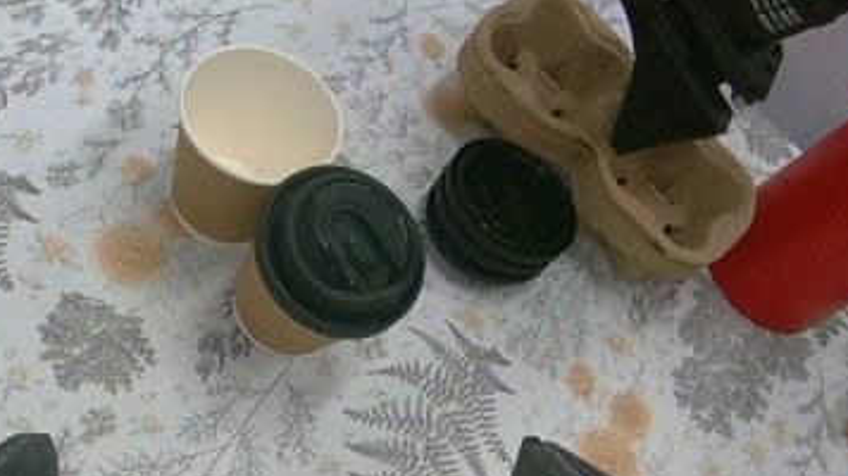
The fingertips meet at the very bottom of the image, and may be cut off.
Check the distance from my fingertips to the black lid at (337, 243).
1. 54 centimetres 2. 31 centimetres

2

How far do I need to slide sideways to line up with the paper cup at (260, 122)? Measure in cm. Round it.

left by 2 centimetres

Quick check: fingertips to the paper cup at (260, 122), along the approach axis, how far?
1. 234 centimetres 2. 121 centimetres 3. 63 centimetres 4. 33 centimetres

4

